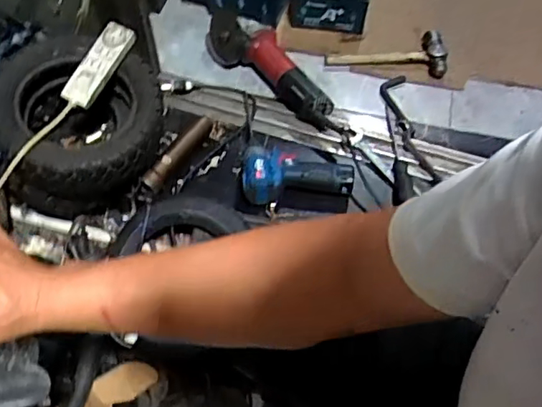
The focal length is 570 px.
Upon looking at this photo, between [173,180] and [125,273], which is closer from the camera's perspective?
[125,273]

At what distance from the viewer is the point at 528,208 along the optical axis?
0.35 m

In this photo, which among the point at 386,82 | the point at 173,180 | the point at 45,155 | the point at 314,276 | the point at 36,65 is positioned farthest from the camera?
the point at 386,82

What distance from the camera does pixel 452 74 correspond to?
1.15m

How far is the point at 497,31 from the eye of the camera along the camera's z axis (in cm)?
114.4

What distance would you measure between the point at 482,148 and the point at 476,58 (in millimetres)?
215

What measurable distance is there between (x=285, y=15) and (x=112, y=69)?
1.410ft

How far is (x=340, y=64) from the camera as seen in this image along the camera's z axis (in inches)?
45.51

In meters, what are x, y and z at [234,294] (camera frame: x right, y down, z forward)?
(-0.028, 0.069, 0.435)

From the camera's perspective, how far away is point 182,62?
113.7cm

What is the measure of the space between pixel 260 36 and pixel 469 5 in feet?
1.39

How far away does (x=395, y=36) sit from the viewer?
1.18 m

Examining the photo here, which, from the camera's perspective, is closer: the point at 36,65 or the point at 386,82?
the point at 36,65

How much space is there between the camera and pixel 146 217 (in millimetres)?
954

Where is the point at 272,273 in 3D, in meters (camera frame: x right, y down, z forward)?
(0.001, 0.053, 0.436)

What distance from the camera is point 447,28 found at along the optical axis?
1152 mm

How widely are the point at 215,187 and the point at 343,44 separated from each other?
0.43 metres

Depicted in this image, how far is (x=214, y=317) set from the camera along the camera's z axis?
0.43 meters

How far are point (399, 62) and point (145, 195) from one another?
0.57 metres

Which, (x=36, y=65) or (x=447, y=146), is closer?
(x=36, y=65)

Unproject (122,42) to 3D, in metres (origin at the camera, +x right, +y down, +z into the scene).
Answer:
(-0.232, -0.252, 0.896)

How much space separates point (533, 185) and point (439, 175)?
0.70 m

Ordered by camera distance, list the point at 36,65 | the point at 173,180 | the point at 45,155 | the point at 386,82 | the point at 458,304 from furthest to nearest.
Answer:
the point at 386,82
the point at 173,180
the point at 36,65
the point at 45,155
the point at 458,304
